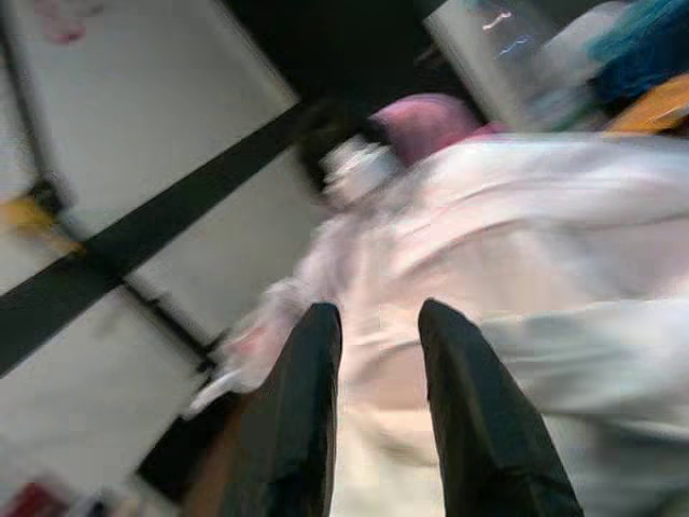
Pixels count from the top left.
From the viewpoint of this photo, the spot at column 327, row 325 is 9.2 centimeters away.
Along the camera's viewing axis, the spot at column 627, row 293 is 15.9 centimeters out.
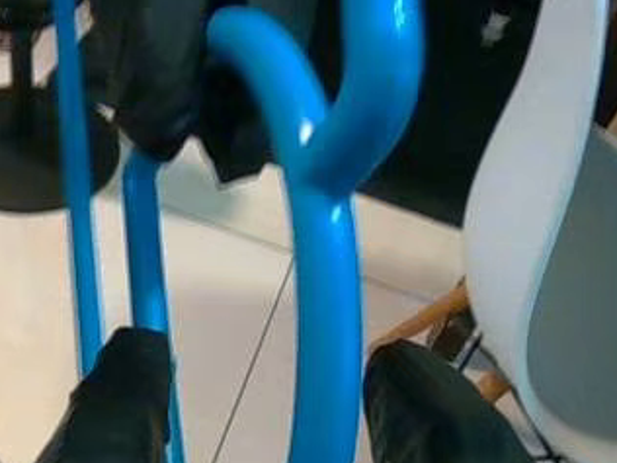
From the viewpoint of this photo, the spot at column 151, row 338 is 9.2 centimeters away.
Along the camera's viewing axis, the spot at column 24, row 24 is 98.4 centimeters out.
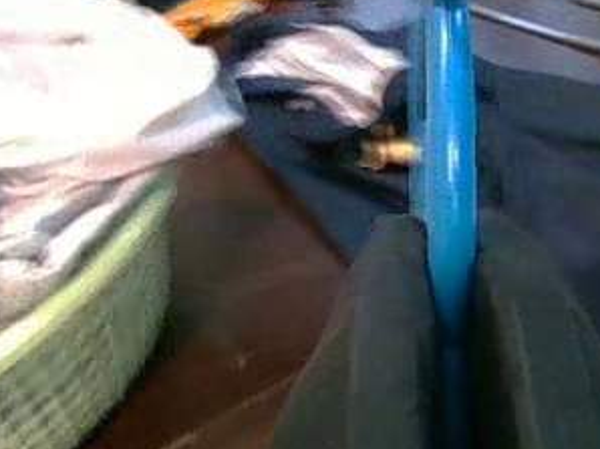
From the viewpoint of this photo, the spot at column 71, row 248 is 33.2 centimeters away.
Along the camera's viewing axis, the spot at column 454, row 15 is 10.0 centimeters out.
